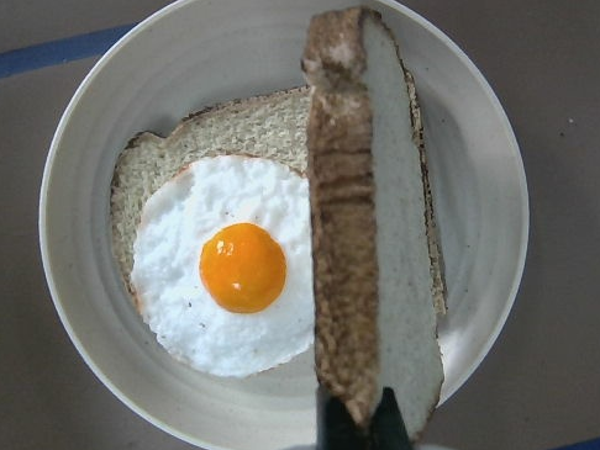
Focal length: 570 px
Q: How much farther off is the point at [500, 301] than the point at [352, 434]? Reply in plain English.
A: 11.0 centimeters farther.
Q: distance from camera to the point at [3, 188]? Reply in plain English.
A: Around 25.5 centimeters.
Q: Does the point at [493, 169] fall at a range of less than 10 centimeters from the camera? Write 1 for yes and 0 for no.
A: 0
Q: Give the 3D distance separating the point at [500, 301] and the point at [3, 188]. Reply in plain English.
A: Around 22.2 centimeters.
